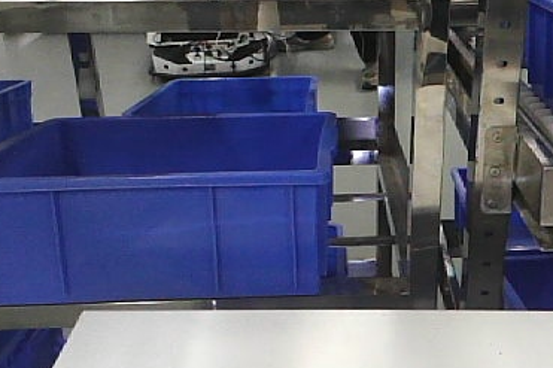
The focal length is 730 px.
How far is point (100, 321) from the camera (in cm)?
84.6
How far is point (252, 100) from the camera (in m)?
1.642
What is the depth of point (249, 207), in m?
0.924
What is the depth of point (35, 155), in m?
1.134
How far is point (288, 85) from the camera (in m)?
1.646
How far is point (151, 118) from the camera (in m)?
1.224
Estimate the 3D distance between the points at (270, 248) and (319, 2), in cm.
32.4
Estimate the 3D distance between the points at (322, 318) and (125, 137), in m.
0.574
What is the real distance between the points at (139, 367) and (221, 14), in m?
0.392
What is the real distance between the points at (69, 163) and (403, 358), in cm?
73.3
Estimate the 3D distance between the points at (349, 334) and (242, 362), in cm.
12.2
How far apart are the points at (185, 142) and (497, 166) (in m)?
0.558
